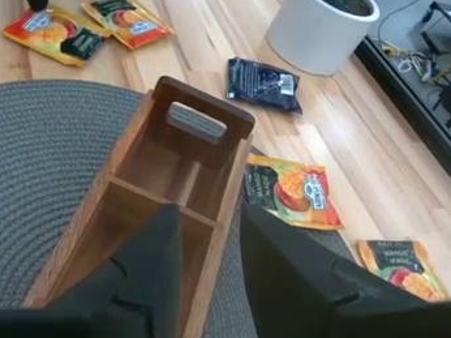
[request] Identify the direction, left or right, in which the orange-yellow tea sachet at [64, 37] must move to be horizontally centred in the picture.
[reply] right
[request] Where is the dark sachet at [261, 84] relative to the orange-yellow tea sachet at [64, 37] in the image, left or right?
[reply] right
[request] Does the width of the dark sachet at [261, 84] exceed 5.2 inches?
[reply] no
